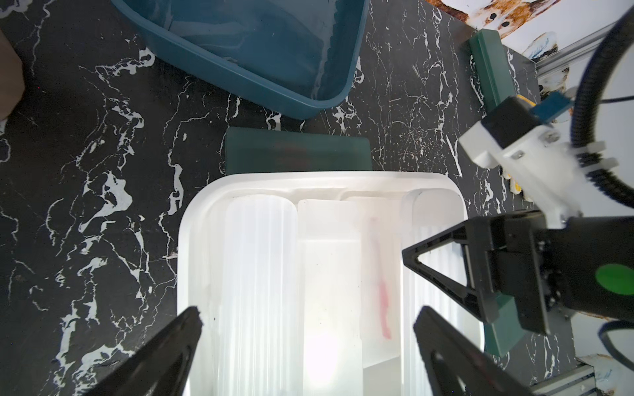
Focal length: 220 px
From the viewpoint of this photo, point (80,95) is 9 in away.
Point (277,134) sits 11 in from the camera.
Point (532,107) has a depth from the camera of 6 in.
